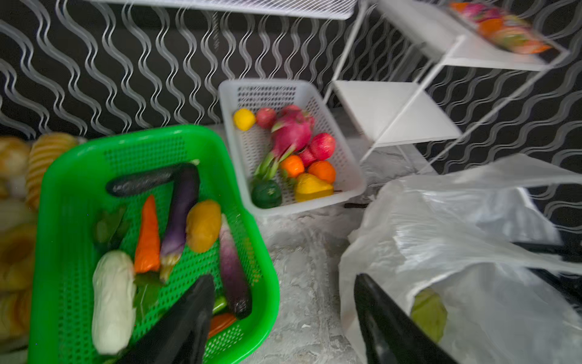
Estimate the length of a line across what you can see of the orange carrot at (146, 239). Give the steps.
Real size ≈ 12.0 cm
Edge pixels: (146, 199), (147, 271)
Apparent size = sqrt((147 - 146)^2 + (271 - 199)^2) = 72 px
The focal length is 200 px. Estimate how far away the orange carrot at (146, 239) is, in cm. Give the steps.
Distance = focal length * real size / apparent size = 200 * 12.0 / 72 = 33.3 cm
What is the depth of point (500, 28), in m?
0.34
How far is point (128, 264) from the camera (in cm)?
31.6
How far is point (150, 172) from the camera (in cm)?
40.3
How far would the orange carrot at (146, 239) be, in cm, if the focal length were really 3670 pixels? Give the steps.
Distance = focal length * real size / apparent size = 3670 * 12.0 / 72 = 611.7 cm
